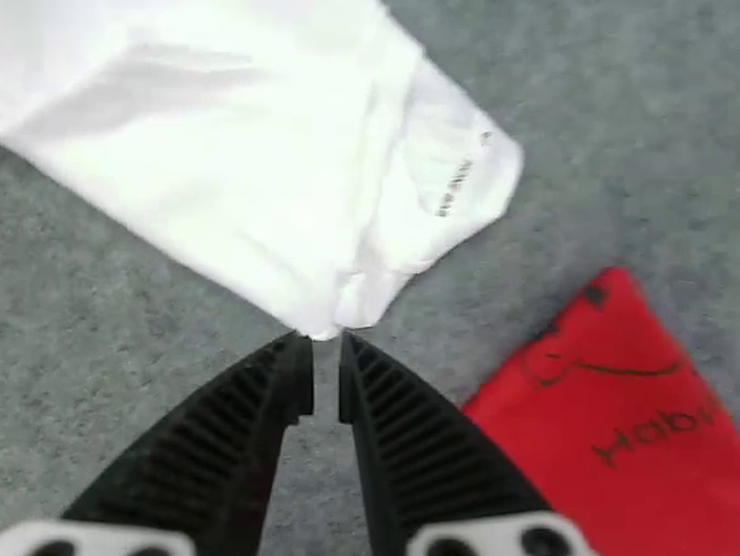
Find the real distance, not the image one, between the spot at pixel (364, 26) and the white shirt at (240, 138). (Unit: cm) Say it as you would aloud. Six centimetres.
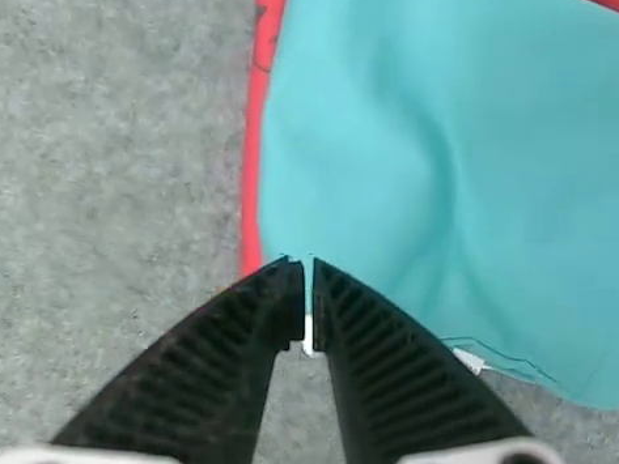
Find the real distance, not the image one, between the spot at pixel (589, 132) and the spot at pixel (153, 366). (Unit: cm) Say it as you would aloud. Eighteen centimetres.
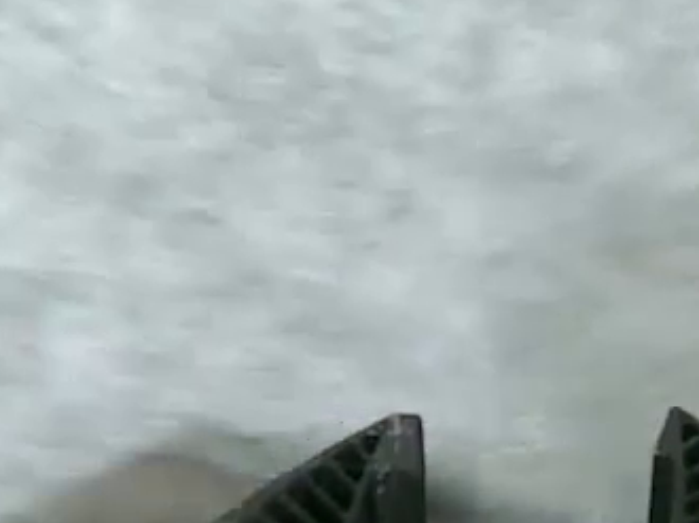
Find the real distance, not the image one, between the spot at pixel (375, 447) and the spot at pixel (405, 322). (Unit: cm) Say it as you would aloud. Three centimetres.
